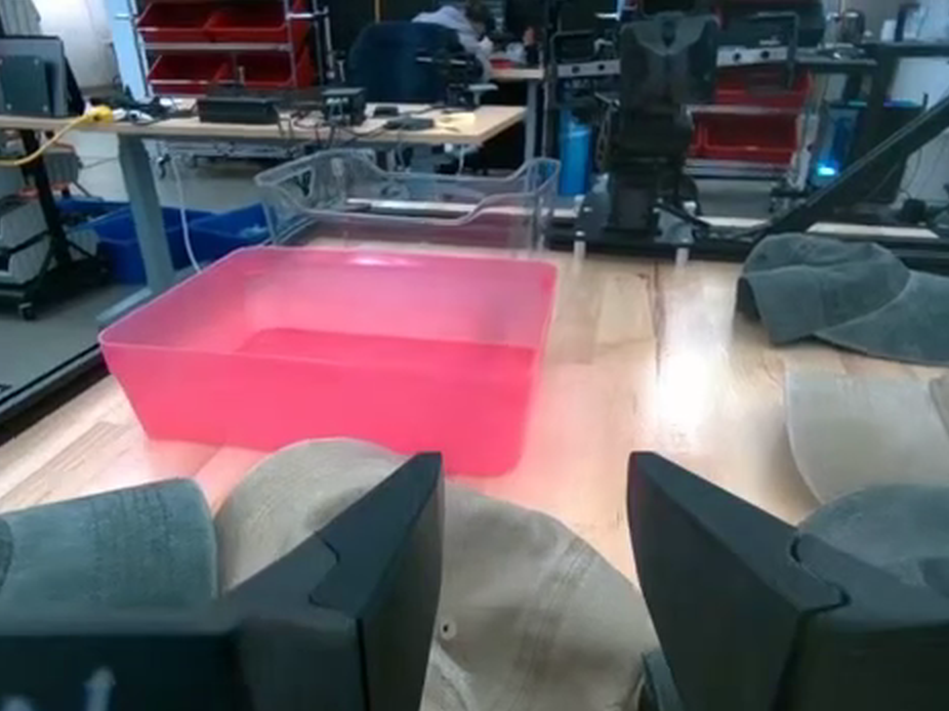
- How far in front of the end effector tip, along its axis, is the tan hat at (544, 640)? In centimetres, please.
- 9.2 cm
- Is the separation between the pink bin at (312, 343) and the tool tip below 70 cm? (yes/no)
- yes
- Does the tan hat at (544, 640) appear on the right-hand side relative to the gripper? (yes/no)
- yes
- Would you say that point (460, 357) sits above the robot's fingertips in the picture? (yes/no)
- yes
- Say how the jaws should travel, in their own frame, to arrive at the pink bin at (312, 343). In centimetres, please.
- 14.3 cm left, 10.3 cm down, 40.4 cm forward
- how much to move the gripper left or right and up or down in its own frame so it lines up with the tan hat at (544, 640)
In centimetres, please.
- 1.3 cm right, 11.5 cm down
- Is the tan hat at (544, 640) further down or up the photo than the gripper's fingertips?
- down
